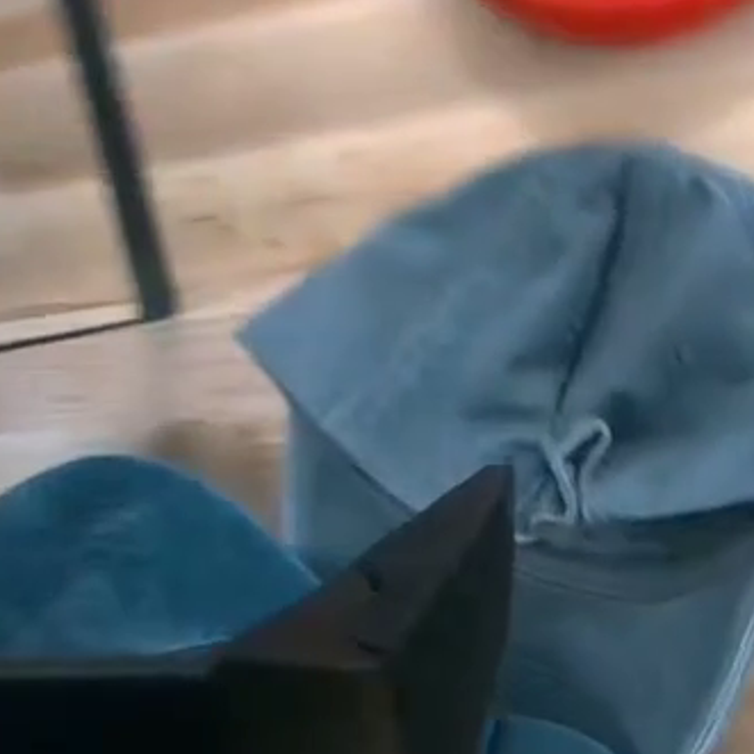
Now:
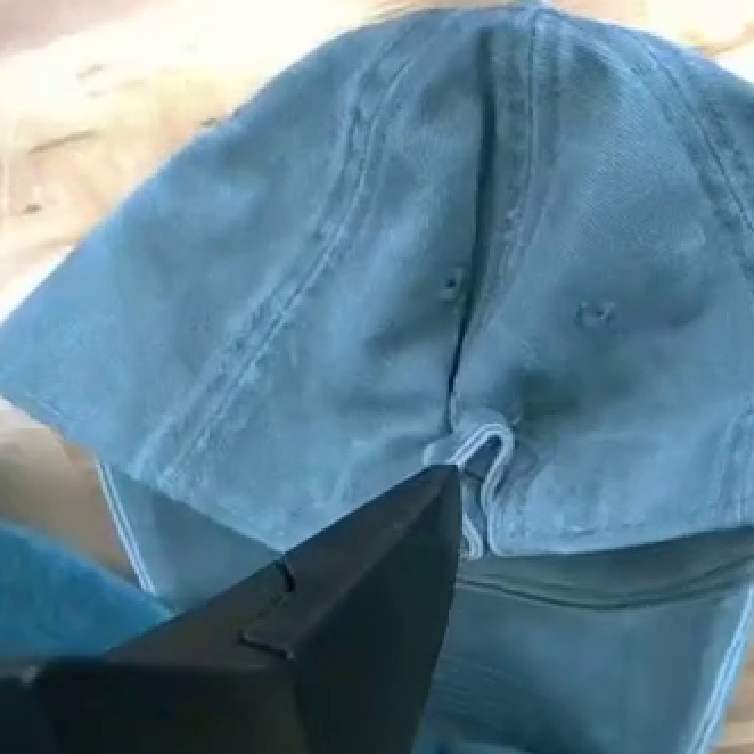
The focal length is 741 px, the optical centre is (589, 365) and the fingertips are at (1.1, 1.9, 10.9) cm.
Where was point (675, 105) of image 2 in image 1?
[752, 223]
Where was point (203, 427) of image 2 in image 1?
[375, 407]
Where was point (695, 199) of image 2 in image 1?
out of view
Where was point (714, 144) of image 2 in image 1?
out of view
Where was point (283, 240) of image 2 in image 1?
[458, 283]
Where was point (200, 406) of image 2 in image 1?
[377, 392]
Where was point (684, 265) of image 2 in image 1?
[744, 335]
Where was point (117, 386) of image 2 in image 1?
[327, 365]
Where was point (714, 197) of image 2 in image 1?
out of view
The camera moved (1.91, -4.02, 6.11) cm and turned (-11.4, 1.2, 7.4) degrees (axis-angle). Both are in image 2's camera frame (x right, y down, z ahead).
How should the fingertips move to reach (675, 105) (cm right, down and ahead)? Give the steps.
In image 1: (752, 223)
Lens distortion: small
Corrected for the turn = (752, 223) rotated by (11.4, -1.2, -7.4) degrees = (715, 43)
Parallax in y = 43 - 105 = -62 px
Pixels from centre = 43 - 365 = -322 px
Depth = (focal length × move down - pixels from centre × move ahead) / parallax = (741 × (-4.02) - (-322) × 6.11) / (-62) = (-2978.82 - (-1967.42)) / (-62) = -1011.4 / (-62) = 16.3 cm
Right of the camera = (x - centre x) × depth / focal length = (675 - 589) × 16.3 / 741 = 1.9 cm
Down from the camera = (y - centre y) × depth / focal length = (105 - 365) × 16.3 / 741 = -5.7 cm
Offset = (right, down, depth) - fingertips = (1.9, -5.7, 16.3) - (1.1, 1.9, 10.9) = (0.8, -7.6, 5.4) cm
Between the fingers? no
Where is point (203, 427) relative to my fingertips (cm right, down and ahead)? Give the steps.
In image 1: (375, 407)
Lens distortion: small
Corrected for the turn = (375, 407) rotated by (11.4, -1.2, -7.4) degrees = (355, 288)
Parallax in x = 355 - 203 = 152 px
Pixels from centre = 355 - 589 = -234 px
Depth = (focal length × move right - pixels from centre × move ahead) / parallax = (741 × 1.91 - (-234) × 6.11) / 152 = (1415.31 - (-1429.74)) / 152 = 2845.05 / 152 = 18.7 cm
Right of the camera = (x - centre x) × depth / focal length = (203 - 589) × 18.7 / 741 = -9.7 cm
Down from the camera = (y - centre y) × depth / focal length = (427 - 365) × 18.7 / 741 = 1.6 cm
Offset = (right, down, depth) - fingertips = (-9.7, 1.6, 18.7) - (1.1, 1.9, 10.9) = (-10.8, -0.3, 7.8) cm
Between the fingers? no
